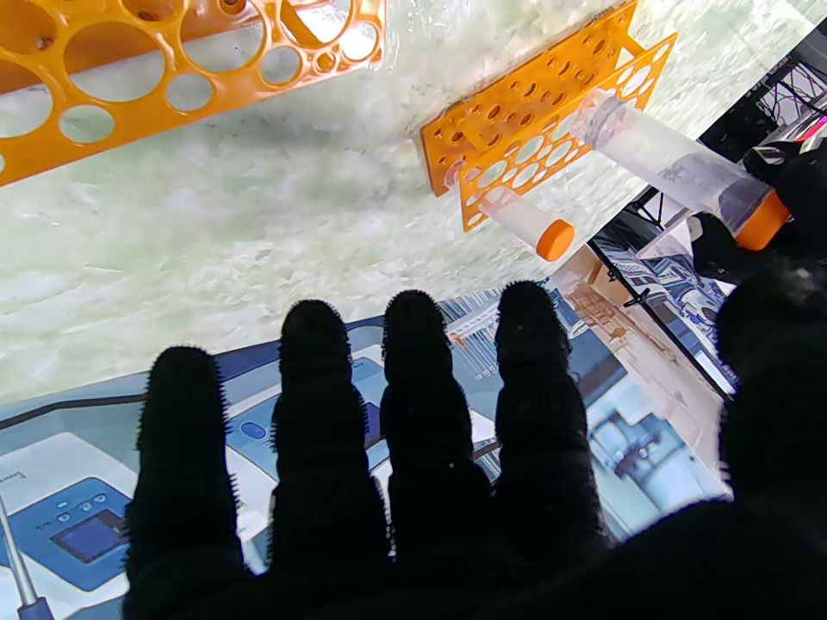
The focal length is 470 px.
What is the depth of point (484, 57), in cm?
33.9
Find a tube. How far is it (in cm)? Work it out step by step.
Location: (673, 158)
Edges: (583, 102), (778, 231)
Span in pixels = √((778 - 583)² + (231 - 102)²) = 234 px
Real span ≈ 11.8 cm
Distance = focal length · real span / span in pixels = 470 · 11.8 / 234 = 23.7 cm
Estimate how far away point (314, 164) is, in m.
0.33
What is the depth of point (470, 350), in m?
1.06
